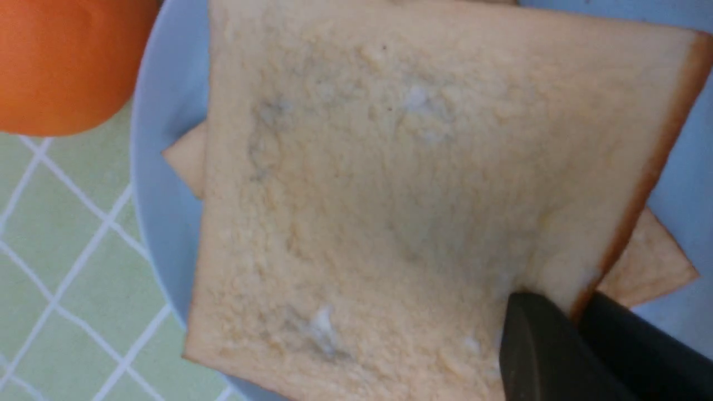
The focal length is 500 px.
### Less than 7 in between the lens and pixel (229, 76)?
(a) Yes (b) No
(a)

### Could you estimate how far pixel (337, 20) is from the camera?
(a) 2.1 in (b) 10.1 in (c) 22.1 in (d) 4.6 in
(d)

### If I'm looking through this camera, how far away is pixel (491, 30)?
(a) 2.3 in (b) 1.2 in (c) 4.4 in (d) 8.3 in
(c)

### Estimate how far from the lens pixel (474, 204) is.
(a) 2.2 in (b) 4.7 in
(b)

### Tell me the distance from the viewpoint to pixel (83, 294).
(a) 8.7 in (b) 5.1 in
(a)

### What's the spatial distance between pixel (604, 76) and pixel (337, 20)?
(a) 2.3 in (b) 1.2 in (c) 1.7 in
(a)

### Compute the depth of pixel (578, 26) in camera coordinates.
(a) 7.3 in (b) 4.1 in
(b)

### Work out how far pixel (578, 26) is from pixel (474, 204).
(a) 1.7 in (b) 3.8 in
(a)

